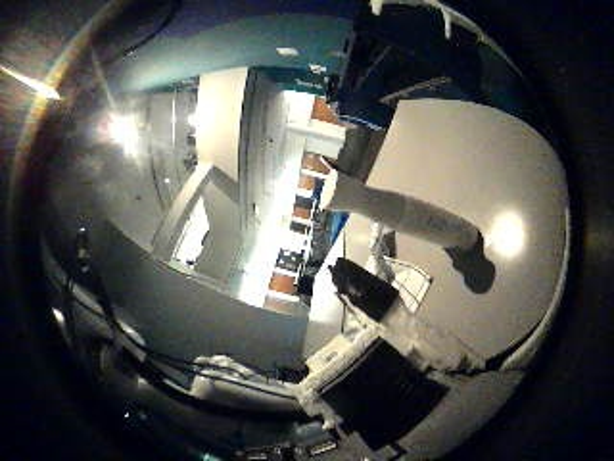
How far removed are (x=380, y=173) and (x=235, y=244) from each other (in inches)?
157.22

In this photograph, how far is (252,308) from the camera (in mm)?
2011

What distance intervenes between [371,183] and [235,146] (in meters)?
3.186

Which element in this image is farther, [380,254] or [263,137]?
[263,137]

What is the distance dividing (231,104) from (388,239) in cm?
357.8

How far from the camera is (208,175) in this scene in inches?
112.32

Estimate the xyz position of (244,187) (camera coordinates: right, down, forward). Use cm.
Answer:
(-154.6, -104.0, 348.6)

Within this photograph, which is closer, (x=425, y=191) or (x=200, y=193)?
(x=425, y=191)

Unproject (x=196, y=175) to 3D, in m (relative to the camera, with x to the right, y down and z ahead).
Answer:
(-2.488, -1.197, 2.727)

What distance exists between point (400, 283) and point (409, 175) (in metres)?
0.323

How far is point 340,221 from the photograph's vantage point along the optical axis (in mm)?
2298

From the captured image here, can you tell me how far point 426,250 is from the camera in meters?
0.261

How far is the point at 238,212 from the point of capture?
11.562 feet

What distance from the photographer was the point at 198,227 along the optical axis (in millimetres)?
4048

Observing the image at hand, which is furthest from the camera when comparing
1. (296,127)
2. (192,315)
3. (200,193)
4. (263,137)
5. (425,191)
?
(296,127)

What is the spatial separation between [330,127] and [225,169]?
4164 mm

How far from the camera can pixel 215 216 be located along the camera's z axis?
3.692 meters

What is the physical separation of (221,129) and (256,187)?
190.1 centimetres

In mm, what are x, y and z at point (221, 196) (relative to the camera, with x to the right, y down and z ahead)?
(-2135, -792, 3361)

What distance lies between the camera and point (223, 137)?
2.628 meters

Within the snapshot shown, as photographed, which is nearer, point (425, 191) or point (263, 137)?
point (425, 191)

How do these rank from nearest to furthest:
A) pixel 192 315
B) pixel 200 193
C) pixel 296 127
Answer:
1. pixel 192 315
2. pixel 200 193
3. pixel 296 127

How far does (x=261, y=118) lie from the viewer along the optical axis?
317.6cm
